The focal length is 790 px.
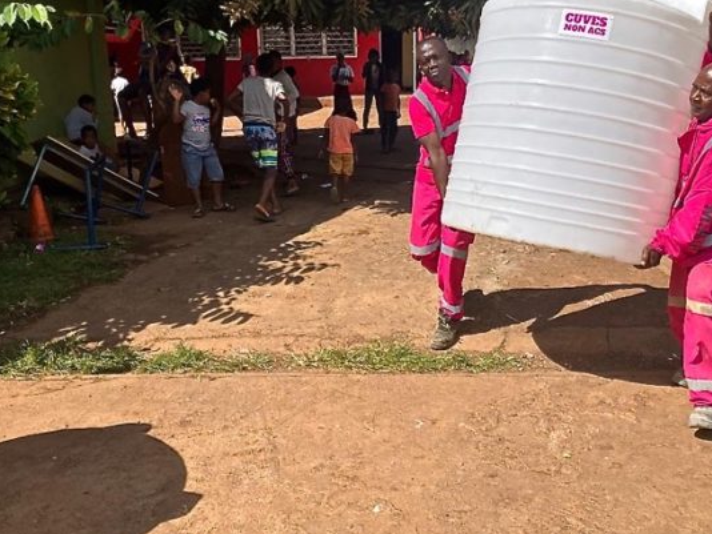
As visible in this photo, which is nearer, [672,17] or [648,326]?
[672,17]

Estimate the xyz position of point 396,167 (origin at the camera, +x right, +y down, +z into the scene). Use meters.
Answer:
(0.60, -1.47, 11.56)

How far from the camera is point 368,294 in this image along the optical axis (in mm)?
5579

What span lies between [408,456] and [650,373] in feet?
5.15

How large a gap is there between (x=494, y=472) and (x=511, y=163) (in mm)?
1309

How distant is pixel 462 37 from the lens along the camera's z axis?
28.5 ft

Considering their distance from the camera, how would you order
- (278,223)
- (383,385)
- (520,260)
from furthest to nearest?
(278,223), (520,260), (383,385)

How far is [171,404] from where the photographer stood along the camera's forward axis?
12.9 feet

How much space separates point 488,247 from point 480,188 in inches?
126

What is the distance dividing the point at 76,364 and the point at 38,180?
4.46 m

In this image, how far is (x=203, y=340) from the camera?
484 cm

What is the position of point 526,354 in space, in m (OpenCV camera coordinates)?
(0.97, 0.50, 4.46)

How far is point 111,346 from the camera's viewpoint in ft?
15.6

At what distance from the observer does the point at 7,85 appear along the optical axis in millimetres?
6867

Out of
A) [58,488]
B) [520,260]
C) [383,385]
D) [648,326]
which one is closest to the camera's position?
[58,488]

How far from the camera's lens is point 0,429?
147 inches

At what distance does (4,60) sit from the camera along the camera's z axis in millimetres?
6968

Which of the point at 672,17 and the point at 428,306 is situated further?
the point at 428,306

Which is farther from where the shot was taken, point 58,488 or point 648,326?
point 648,326

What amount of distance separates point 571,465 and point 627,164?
1.28 meters

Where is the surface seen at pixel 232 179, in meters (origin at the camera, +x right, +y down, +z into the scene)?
(-1.58, -1.13, 10.13)

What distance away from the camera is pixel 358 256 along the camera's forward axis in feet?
21.6

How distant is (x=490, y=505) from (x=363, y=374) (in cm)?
135
